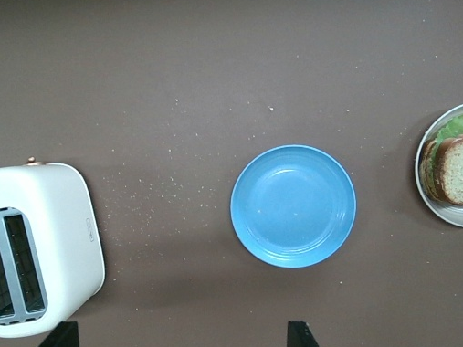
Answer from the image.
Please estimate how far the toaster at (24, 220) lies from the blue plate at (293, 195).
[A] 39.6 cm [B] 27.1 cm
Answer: A
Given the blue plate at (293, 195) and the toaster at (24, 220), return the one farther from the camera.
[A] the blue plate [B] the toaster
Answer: A
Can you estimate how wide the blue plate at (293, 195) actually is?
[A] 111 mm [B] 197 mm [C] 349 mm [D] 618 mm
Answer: B
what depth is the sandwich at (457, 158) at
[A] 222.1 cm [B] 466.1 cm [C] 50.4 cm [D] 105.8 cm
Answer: C
